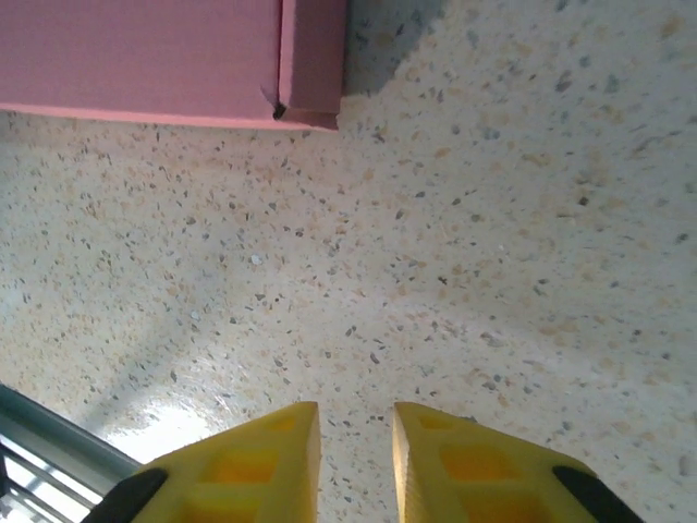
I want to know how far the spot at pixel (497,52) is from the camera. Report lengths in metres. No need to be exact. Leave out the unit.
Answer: 0.10
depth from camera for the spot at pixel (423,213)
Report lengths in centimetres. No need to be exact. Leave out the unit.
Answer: 12
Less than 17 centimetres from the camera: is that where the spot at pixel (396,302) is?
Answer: yep
